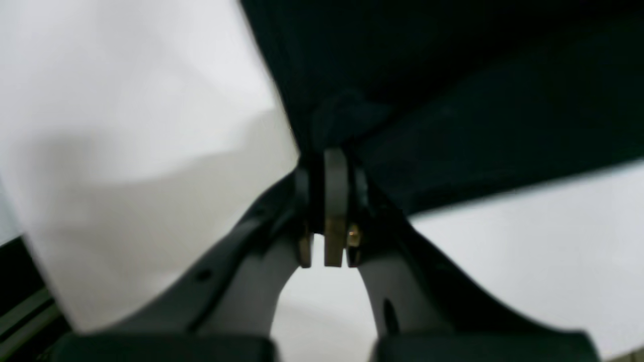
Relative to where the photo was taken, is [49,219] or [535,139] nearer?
[535,139]

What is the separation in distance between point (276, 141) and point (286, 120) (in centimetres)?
1.5

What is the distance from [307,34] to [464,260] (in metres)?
0.178

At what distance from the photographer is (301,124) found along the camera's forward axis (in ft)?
0.561

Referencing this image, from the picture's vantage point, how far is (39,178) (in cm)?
21.4

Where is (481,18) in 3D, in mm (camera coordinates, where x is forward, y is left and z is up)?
(143, -81, 87)

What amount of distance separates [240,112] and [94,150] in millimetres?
120

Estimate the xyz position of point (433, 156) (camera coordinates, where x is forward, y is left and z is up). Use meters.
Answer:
(0.162, -0.063, 0.016)

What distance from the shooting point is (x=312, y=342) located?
0.232 meters

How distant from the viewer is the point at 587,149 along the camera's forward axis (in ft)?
0.508

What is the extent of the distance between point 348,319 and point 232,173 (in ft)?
0.475

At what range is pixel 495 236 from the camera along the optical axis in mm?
182

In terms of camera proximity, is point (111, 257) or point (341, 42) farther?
point (111, 257)

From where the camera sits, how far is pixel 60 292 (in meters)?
0.267

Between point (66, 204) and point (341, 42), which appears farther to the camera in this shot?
point (66, 204)

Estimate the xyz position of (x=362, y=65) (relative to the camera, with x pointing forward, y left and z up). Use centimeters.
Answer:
(15.7, -2.0, 6.9)

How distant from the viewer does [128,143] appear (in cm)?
19.2

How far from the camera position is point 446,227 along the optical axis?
0.182 m

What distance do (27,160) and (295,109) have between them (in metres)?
0.221

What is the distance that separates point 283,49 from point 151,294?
23.7 centimetres

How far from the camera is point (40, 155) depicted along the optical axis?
20.6 centimetres
